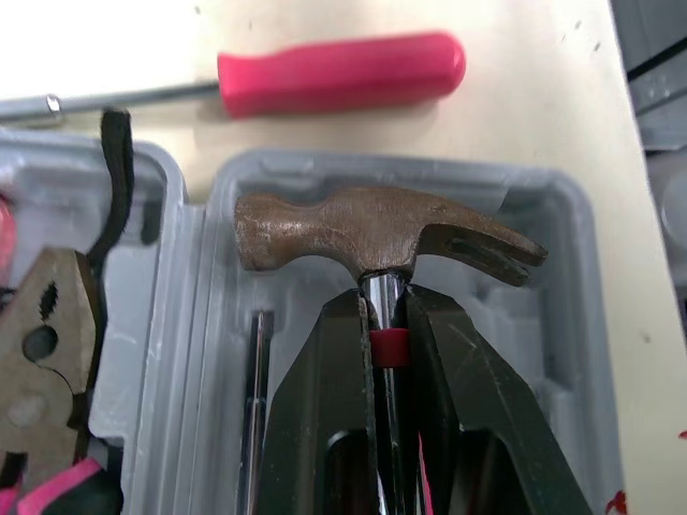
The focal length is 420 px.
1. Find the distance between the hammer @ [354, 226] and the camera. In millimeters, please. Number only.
102
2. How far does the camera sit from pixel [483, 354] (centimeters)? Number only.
7.0
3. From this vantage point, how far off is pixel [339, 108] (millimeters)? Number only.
158
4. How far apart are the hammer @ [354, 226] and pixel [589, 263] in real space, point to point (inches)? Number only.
3.2
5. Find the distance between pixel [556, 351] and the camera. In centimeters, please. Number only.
13.3
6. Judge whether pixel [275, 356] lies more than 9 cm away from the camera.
Yes.
